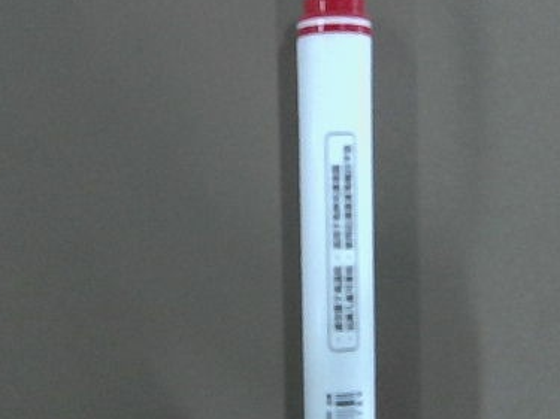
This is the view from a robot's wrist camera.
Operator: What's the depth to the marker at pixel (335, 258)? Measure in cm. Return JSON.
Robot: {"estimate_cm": 14.0}
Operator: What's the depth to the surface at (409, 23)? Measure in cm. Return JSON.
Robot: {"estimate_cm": 14.9}
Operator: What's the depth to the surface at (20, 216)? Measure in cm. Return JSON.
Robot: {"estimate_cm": 15.4}
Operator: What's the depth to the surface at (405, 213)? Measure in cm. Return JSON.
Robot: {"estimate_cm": 15.2}
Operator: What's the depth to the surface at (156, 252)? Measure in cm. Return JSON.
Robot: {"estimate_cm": 15.4}
